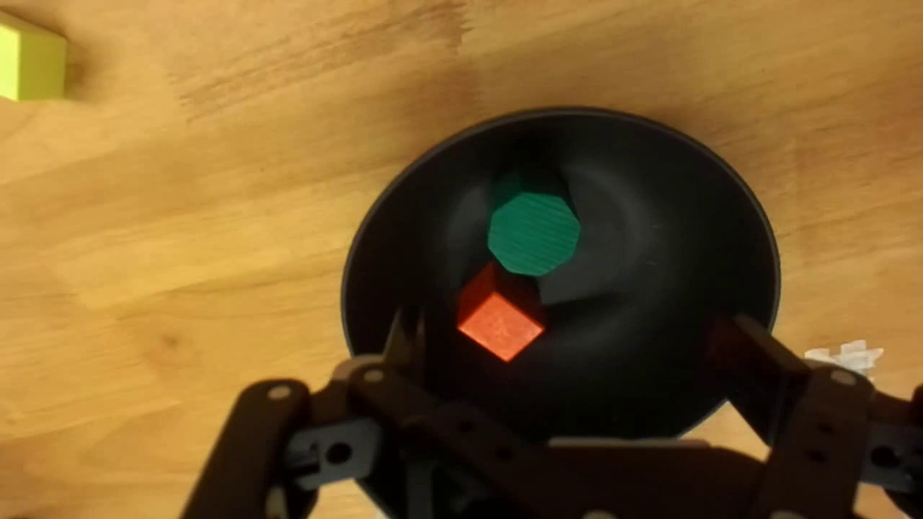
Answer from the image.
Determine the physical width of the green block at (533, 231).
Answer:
4 cm
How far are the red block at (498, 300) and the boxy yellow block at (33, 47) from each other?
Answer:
22 cm
